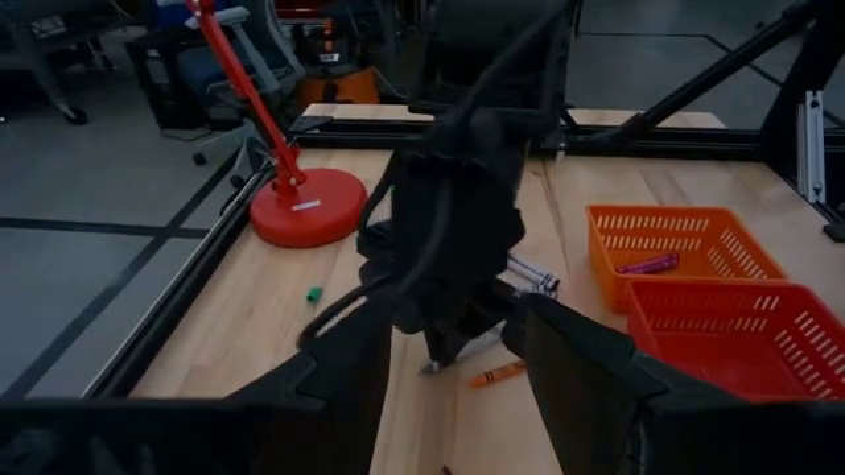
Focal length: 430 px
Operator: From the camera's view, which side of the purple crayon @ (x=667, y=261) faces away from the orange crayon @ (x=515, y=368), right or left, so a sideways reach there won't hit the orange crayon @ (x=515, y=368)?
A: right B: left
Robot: A
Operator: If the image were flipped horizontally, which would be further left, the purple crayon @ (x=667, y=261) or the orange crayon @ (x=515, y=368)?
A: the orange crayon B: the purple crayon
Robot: B
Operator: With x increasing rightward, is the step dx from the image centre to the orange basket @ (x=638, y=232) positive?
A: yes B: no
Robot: A
